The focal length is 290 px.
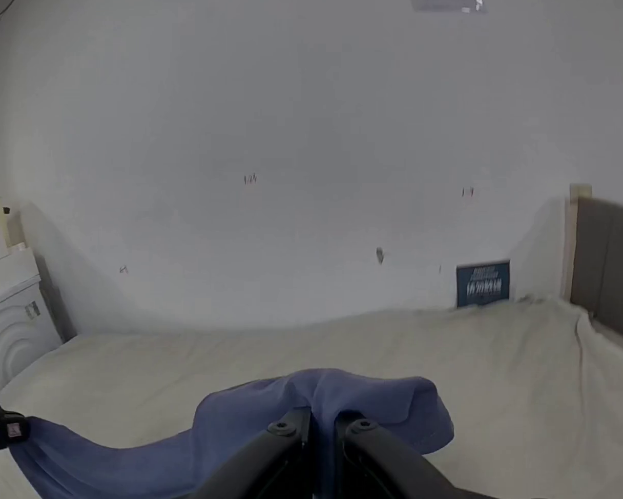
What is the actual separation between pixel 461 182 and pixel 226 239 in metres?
0.72

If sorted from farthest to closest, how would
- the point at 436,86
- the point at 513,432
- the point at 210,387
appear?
the point at 436,86
the point at 210,387
the point at 513,432

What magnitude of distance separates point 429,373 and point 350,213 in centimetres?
47.3

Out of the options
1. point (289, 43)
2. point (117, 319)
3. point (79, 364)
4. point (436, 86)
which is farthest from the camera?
point (117, 319)

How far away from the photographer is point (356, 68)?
27.75 inches

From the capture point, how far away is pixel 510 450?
28.3 centimetres

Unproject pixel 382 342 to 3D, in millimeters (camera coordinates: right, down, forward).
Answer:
(173, 226, 671)

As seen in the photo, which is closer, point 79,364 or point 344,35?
point 344,35

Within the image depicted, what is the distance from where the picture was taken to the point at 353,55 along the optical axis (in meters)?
0.70

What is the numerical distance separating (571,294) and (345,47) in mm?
948

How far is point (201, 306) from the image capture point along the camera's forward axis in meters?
0.98

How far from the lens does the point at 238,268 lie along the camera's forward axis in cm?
91.5

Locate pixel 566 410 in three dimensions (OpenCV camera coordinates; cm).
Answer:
(41.5, 24.9, 29.6)

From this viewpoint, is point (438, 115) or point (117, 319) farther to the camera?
point (117, 319)

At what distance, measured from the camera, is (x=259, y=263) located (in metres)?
0.90

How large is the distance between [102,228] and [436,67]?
130.2 cm

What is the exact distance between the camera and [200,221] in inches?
35.56

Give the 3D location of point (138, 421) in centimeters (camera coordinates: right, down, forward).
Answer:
(-39.6, 36.9, 49.8)

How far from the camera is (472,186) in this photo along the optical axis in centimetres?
72.1

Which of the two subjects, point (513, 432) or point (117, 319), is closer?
point (513, 432)

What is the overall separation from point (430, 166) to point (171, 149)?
31.35 inches

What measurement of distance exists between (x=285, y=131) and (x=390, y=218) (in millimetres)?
385

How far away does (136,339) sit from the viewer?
3.125 feet
